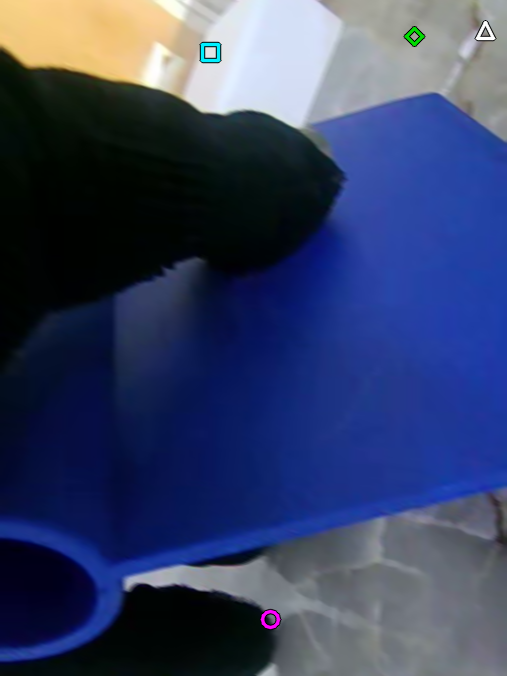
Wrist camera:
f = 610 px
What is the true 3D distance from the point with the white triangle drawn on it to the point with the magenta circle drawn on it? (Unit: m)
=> 0.139
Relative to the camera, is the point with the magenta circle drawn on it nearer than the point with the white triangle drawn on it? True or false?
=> True
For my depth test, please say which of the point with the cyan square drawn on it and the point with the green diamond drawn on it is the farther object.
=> point with the cyan square drawn on it
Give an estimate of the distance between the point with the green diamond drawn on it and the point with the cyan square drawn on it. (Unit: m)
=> 0.089
